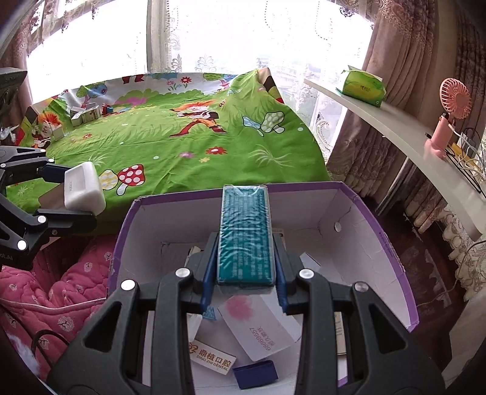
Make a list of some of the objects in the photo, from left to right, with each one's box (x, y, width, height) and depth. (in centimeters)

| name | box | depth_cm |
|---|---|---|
| white cardboard box | [108, 182, 310, 213] | 30.5 |
| small white box | [218, 288, 84, 73] | 16.4 |
| green tissue pack | [337, 66, 49, 41] | 38.7 |

